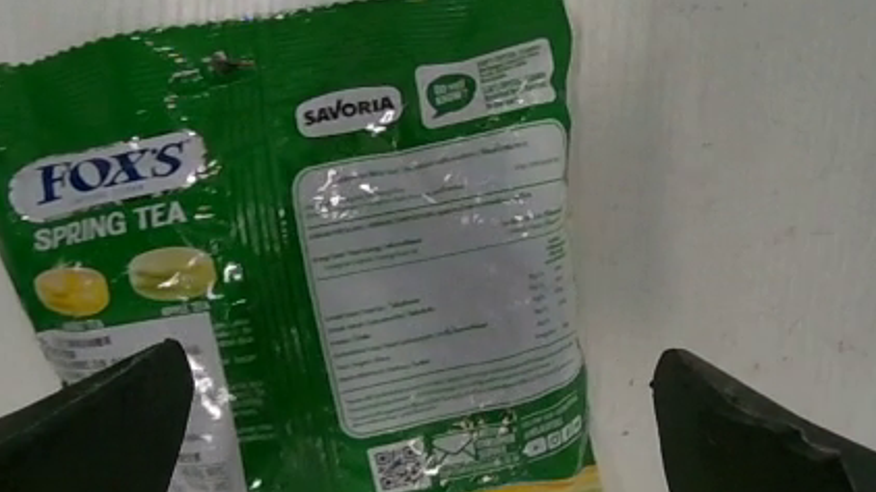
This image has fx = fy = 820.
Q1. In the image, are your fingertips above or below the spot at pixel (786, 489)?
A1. Above

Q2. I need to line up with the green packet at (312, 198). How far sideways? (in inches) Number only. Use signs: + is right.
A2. -0.9

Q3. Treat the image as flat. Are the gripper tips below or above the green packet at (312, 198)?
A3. Below

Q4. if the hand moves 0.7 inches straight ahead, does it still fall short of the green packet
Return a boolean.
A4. True

